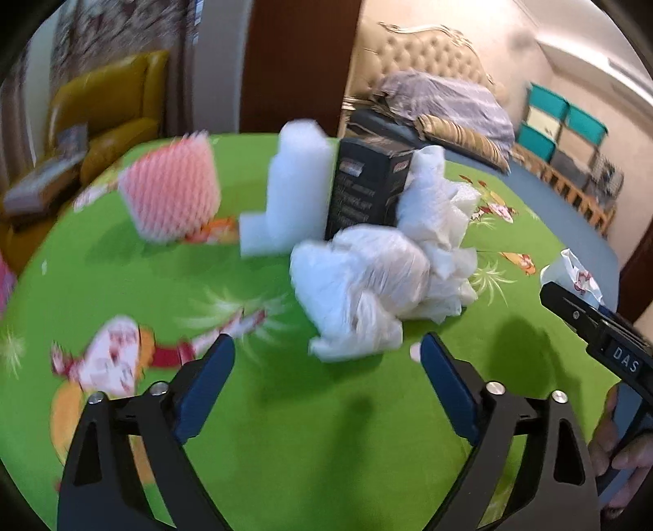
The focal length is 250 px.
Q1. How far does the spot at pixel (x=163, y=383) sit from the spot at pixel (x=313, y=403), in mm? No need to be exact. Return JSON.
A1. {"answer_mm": 77}

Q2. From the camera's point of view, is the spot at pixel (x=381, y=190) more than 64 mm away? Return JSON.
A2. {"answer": true}

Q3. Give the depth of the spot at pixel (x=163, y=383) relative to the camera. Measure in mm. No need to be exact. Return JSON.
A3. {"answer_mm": 67}

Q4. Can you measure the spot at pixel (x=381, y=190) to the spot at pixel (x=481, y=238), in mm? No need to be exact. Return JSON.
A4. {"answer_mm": 181}

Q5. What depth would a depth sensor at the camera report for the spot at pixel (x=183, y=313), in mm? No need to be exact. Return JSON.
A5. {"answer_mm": 140}

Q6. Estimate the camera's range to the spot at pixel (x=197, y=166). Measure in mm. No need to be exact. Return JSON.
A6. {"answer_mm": 168}

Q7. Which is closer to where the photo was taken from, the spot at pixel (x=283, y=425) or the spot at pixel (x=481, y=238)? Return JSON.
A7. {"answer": "spot at pixel (x=283, y=425)"}

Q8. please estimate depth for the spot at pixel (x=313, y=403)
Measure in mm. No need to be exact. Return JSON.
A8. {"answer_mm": 118}

